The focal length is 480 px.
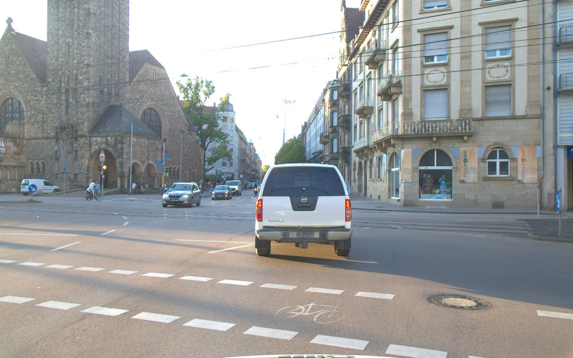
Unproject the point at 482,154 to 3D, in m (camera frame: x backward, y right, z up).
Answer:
(-31.37, 12.46, 1.33)

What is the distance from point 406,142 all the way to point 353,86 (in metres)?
23.5

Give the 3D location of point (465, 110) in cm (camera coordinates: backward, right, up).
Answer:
(-3185, 1149, 411)

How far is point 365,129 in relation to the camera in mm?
48122

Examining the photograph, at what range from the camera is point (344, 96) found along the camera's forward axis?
5718 centimetres

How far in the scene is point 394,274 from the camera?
7870mm

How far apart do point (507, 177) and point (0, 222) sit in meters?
28.0

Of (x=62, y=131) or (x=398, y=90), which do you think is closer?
(x=398, y=90)

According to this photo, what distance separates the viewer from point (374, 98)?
43445 millimetres

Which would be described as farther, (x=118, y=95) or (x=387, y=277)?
(x=118, y=95)

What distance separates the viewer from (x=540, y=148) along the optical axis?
3010 centimetres

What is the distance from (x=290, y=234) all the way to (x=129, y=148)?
52.6 meters

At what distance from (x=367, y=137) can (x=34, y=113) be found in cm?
4441

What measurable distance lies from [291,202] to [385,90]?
2885 centimetres

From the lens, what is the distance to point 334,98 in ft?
225

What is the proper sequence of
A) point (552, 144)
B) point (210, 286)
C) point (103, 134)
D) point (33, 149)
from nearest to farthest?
point (210, 286), point (552, 144), point (103, 134), point (33, 149)

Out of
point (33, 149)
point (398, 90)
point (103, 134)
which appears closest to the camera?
point (398, 90)

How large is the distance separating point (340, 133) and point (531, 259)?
5604 cm

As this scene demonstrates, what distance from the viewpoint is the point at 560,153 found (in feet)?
98.0

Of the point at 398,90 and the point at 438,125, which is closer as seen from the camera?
the point at 438,125

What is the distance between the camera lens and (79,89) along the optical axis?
5920 centimetres

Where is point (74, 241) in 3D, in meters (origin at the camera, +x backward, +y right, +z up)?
(-12.18, -5.49, -1.58)

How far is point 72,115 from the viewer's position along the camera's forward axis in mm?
59560
